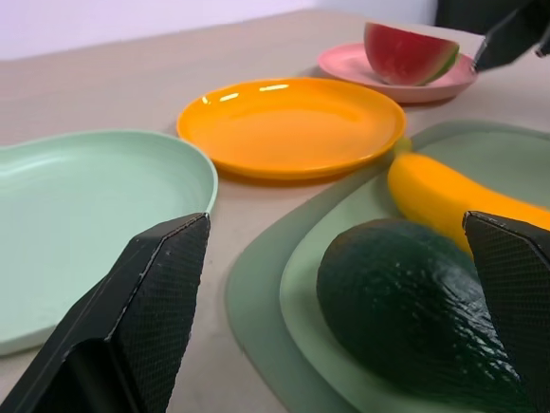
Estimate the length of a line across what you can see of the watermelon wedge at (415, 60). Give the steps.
True size: about 9.1 cm
Edges: (365, 49), (450, 69)
Size in the image = sqrt((450 - 365)^2 + (69 - 49)^2) = 87 px
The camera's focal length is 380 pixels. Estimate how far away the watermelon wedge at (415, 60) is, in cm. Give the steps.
Distance = focal length * true size / size in the image = 380 * 9.1 / 87 = 39.7 cm
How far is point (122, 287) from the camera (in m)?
0.063
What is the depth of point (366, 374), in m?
0.126
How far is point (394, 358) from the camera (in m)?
0.110
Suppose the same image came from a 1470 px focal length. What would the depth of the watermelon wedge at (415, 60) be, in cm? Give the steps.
Distance = focal length * true size / size in the image = 1470 * 9.1 / 87 = 153.8 cm
